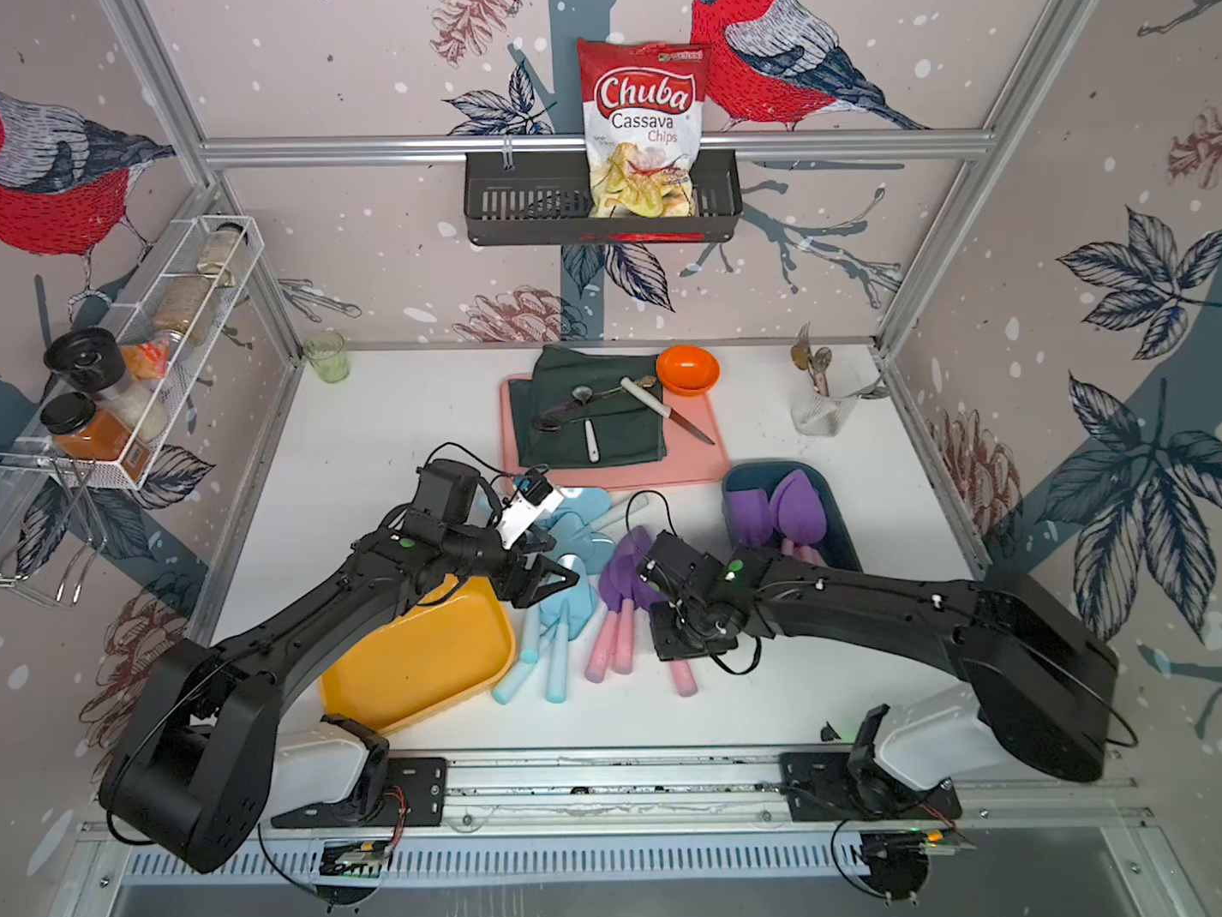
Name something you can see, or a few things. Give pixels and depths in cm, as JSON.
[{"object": "clear cup with utensils", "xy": [812, 408], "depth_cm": 103.3}, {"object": "white handled small spoon", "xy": [591, 441], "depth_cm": 107.3}, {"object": "dark green cloth", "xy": [575, 412], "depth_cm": 112.1}, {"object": "small green glass", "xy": [326, 350], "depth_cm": 118.6}, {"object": "dark metal spoon", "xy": [551, 420], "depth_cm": 110.2}, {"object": "white handled knife", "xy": [630, 386], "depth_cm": 113.9}]
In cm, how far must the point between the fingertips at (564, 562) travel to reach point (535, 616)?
10.9
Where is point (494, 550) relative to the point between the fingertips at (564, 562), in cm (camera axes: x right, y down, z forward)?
-8.3, -3.5, -7.7
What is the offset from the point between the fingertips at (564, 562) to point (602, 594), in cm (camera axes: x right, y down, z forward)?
5.7, 7.2, 9.7
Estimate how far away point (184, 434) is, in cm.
95.4
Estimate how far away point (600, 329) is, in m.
1.25
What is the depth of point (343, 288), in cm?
118.9
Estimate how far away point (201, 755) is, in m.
0.41
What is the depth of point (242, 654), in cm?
46.2
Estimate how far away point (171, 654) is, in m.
0.44
